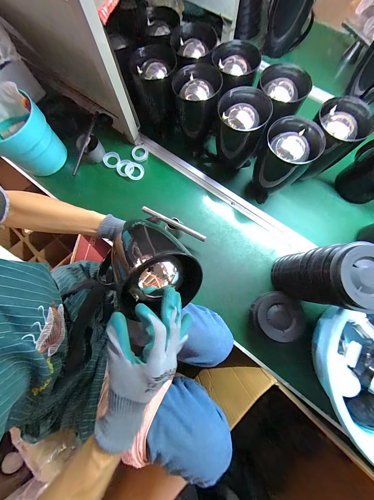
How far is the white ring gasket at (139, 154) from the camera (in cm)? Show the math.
Edges: (140, 144), (140, 162)
Actual size ~ 6.3 cm
Size in pixels = 162 - 144 = 18 px
Focal length ~ 180 px
Depth = focal length * actual size / size in pixels = 180 * 6.3 / 18 = 63.0 cm
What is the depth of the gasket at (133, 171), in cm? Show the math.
Edges: (124, 171), (144, 171)
Actual size ~ 6.8 cm
Size in pixels = 144 - 124 = 20 px
Depth = focal length * actual size / size in pixels = 180 * 6.8 / 20 = 61.2 cm
